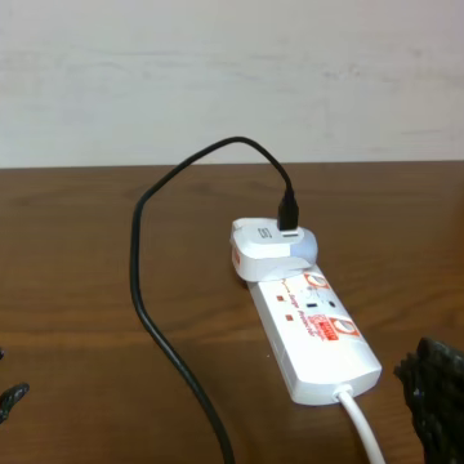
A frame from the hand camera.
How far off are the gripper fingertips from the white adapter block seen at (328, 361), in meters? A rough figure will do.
It measures 0.20 metres.
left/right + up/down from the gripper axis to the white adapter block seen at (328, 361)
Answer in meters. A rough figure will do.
Go 0.09 metres to the right and 0.12 metres down.
